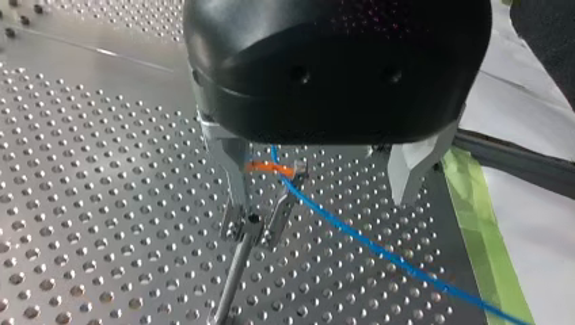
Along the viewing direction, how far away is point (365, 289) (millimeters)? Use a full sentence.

The z-distance from the camera to point (365, 289) is 349 mm.

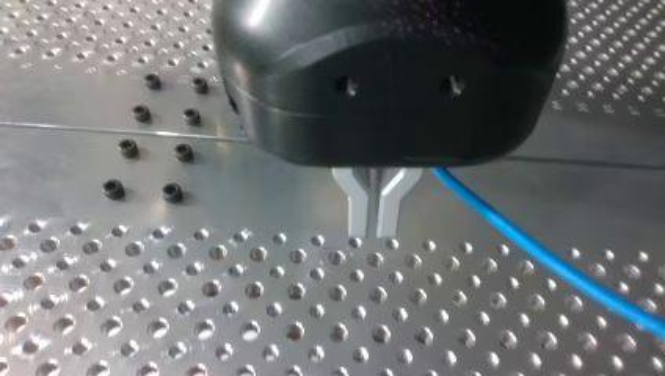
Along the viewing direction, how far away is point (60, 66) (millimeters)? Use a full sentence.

The z-distance from the camera to point (60, 66) is 314 mm.

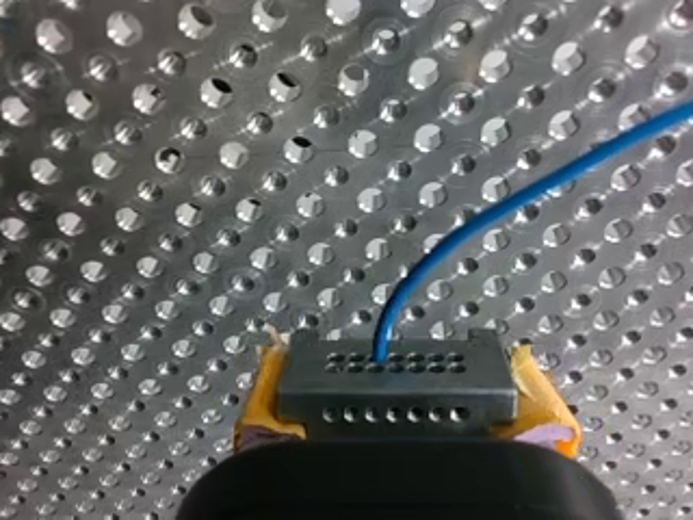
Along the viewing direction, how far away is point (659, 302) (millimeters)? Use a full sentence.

The z-distance from the camera to point (659, 302) is 231 mm.

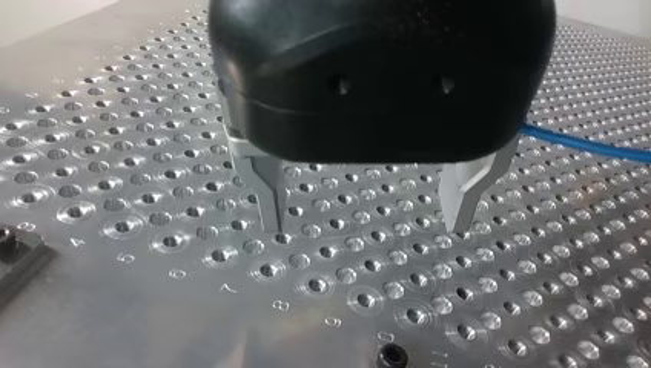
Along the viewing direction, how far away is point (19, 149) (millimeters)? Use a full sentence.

The z-distance from the camera to point (19, 149) is 210 mm.

